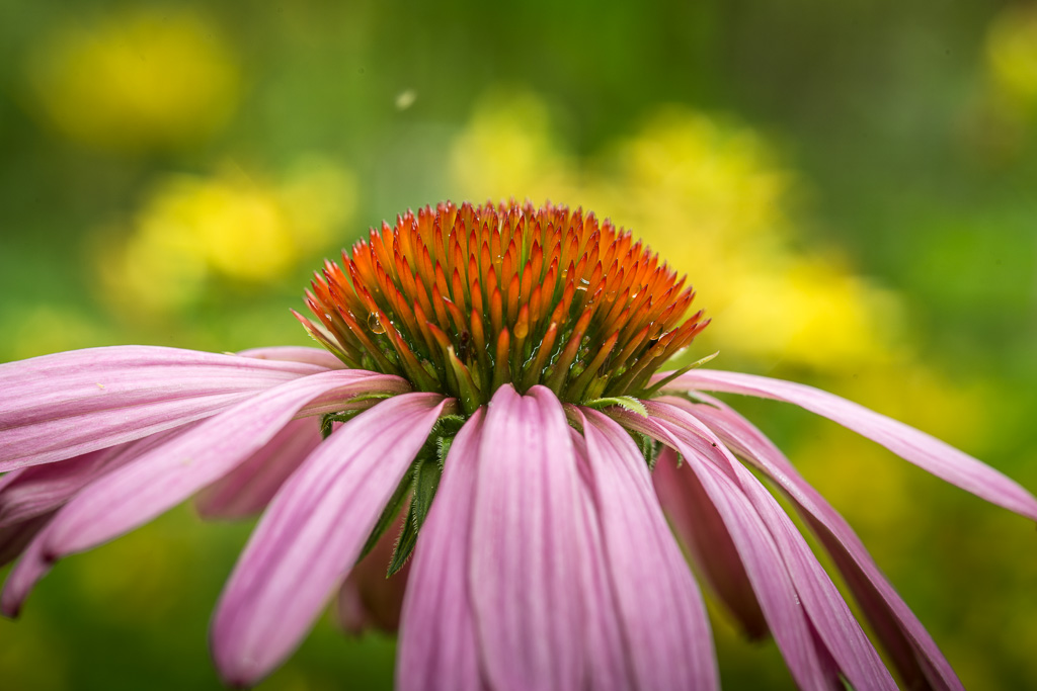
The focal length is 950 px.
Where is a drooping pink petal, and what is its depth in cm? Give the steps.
Position in the image: (708, 542)
Edge pixels: (660, 452), (763, 637)
Apparent span = sqrt((763 - 660)^2 + (637 - 452)^2) = 212 px
Real span ≈ 1.9 cm
Distance from the camera = focal length * real span / apparent span = 950 * 1.9 / 212 = 8.5 cm
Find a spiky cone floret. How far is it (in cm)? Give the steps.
Position in the image: (504, 305)
Edge pixels: (308, 295), (706, 320)
Apparent span = sqrt((706 - 308)^2 + (320 - 295)^2) = 399 px
Real span ≈ 3.2 cm
Distance from the camera = focal length * real span / apparent span = 950 * 3.2 / 399 = 7.6 cm
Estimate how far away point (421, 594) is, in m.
0.05
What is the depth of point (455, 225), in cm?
7.8
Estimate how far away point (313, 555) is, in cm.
5.4
